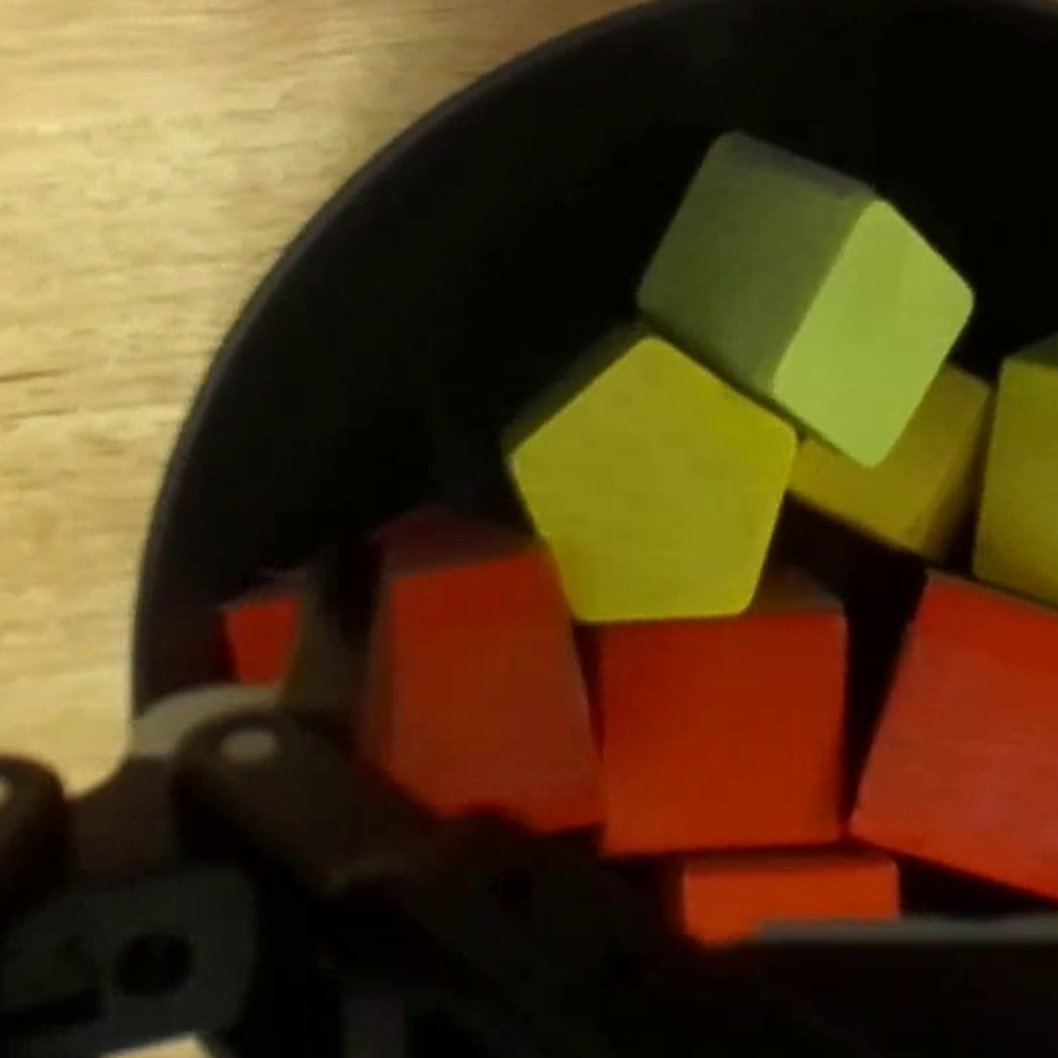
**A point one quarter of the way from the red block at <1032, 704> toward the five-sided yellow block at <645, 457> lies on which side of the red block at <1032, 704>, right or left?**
left

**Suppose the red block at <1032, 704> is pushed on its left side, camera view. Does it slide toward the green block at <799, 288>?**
no

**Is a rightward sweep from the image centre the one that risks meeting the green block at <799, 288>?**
yes

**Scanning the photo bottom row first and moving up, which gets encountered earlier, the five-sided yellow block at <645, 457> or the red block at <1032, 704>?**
the red block

